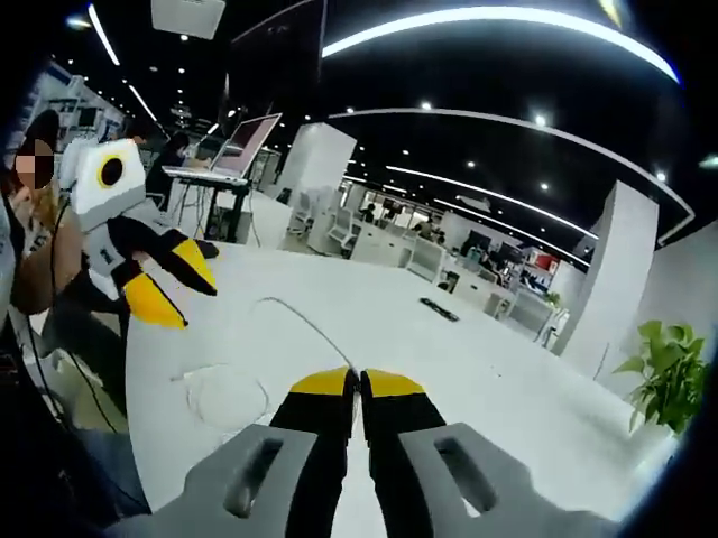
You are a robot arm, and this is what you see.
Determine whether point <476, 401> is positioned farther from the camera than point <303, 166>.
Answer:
No.
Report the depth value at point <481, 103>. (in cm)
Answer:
208.8 centimeters.
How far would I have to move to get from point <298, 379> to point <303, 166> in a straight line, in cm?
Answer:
462.9 centimeters.
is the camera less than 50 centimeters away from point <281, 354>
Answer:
Yes.
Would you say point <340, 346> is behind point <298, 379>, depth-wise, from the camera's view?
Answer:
Yes.
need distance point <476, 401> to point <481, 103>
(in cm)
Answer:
314.6 centimeters.
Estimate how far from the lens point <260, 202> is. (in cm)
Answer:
204.3 centimeters.
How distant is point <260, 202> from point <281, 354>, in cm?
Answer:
205.5 centimeters.
